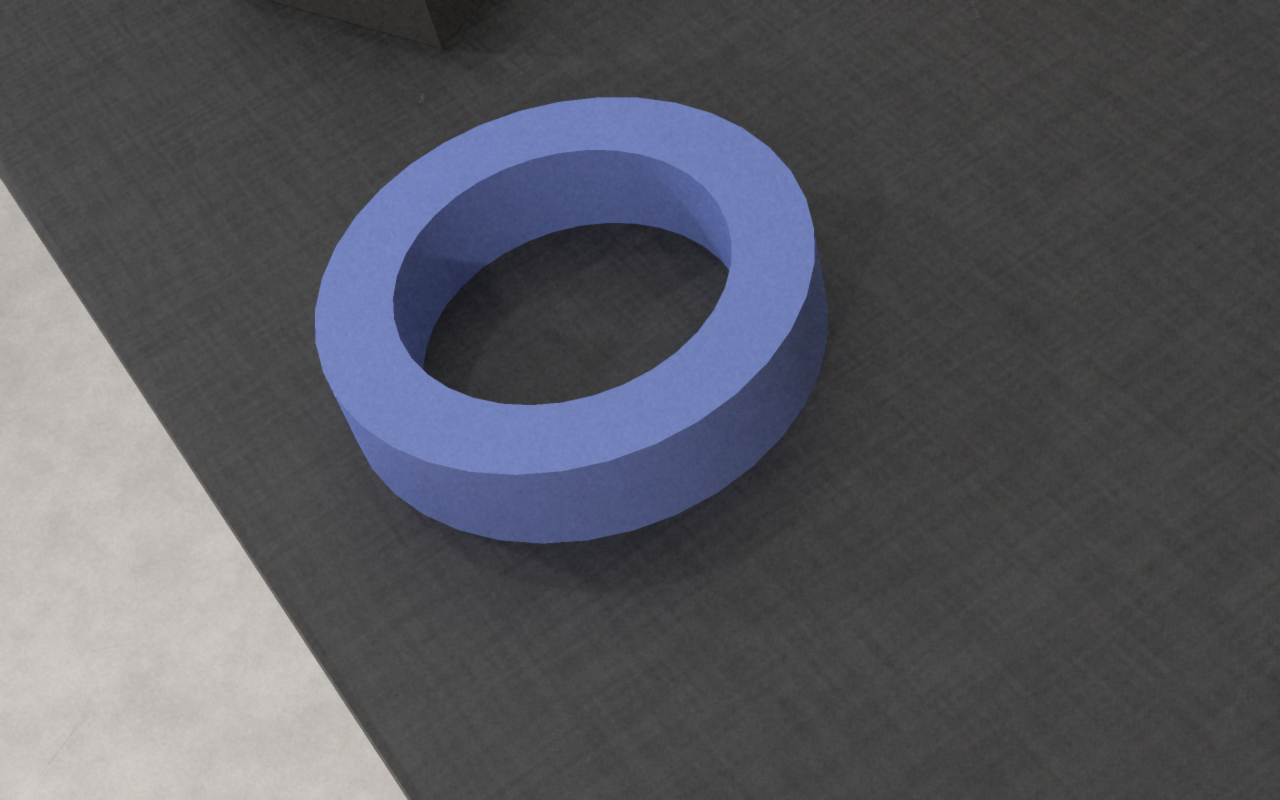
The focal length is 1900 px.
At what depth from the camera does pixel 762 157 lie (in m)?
0.425

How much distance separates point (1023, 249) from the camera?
42.5cm

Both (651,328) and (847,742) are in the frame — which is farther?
(651,328)

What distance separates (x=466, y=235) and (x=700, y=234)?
5.5 centimetres

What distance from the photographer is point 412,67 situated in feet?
1.671

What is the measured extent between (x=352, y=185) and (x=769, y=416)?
0.145 meters

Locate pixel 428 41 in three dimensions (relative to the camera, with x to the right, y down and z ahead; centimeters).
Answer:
(-5.7, -9.7, 51.2)

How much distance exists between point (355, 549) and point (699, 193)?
0.110 meters

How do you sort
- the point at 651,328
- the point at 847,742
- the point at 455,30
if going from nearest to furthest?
the point at 847,742
the point at 651,328
the point at 455,30

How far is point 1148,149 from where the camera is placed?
437mm

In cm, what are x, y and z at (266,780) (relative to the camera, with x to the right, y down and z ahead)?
(-27.5, 28.0, 139.4)

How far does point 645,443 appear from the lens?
379 millimetres

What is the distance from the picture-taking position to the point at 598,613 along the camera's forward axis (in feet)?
1.261

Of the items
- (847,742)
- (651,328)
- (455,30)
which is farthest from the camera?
(455,30)

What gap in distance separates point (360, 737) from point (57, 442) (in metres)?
0.450

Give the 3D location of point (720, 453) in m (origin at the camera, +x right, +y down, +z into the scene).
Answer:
(0.017, 0.011, 0.391)

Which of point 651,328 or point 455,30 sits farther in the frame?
point 455,30

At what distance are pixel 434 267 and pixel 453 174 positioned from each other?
0.073ft

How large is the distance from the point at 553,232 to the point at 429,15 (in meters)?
0.084

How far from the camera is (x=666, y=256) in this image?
445mm

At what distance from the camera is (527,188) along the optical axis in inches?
17.55

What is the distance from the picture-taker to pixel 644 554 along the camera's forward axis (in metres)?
0.392
